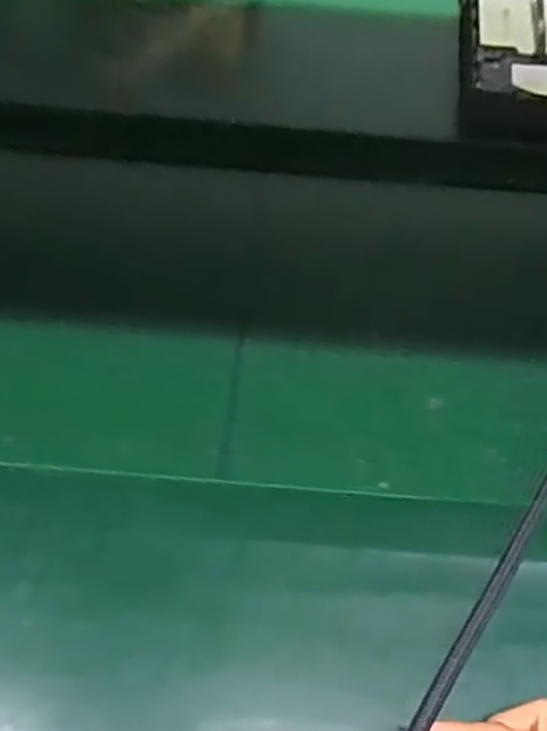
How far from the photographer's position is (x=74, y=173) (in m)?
0.86

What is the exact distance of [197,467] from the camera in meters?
0.50

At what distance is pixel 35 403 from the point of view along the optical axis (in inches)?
21.77

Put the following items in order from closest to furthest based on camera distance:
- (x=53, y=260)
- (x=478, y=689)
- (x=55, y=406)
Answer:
(x=478, y=689)
(x=55, y=406)
(x=53, y=260)

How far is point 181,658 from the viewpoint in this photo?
42.2 centimetres

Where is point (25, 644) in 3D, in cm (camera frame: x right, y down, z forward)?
(-14.7, 16.6, 42.4)

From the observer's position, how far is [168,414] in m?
0.54

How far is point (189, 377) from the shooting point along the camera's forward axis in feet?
1.81

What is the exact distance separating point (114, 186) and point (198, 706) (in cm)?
60.6

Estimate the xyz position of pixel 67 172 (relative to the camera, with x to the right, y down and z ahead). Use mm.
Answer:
(-219, -200, 862)

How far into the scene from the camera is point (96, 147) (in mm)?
835

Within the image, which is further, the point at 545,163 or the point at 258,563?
the point at 545,163

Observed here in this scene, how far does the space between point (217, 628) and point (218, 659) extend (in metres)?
0.02

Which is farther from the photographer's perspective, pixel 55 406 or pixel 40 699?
pixel 55 406

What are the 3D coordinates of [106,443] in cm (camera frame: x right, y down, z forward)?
(-11.7, 5.8, 52.4)

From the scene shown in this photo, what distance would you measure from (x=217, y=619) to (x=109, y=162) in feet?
1.87

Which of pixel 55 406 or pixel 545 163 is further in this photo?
pixel 545 163

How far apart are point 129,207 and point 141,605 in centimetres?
53.0

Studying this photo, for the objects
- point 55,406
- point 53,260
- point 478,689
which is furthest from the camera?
point 53,260

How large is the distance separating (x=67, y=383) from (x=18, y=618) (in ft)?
0.62

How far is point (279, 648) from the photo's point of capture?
41.7 centimetres

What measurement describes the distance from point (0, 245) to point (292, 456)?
565 millimetres

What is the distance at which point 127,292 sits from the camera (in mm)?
891
